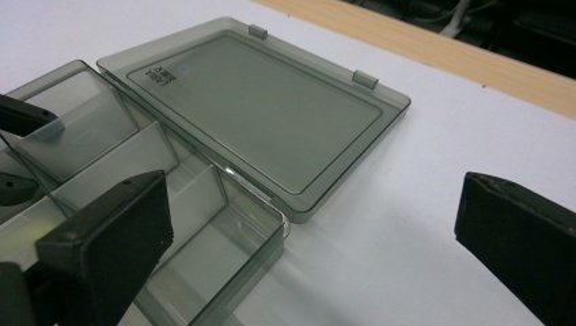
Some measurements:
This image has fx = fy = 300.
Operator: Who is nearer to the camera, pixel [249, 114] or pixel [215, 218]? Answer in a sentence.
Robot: Pixel [215, 218] is closest.
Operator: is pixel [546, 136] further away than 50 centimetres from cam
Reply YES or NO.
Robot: NO
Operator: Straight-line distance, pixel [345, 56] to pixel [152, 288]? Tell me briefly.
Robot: Roughly 23.5 centimetres.
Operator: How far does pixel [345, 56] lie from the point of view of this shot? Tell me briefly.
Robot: About 26.8 centimetres.
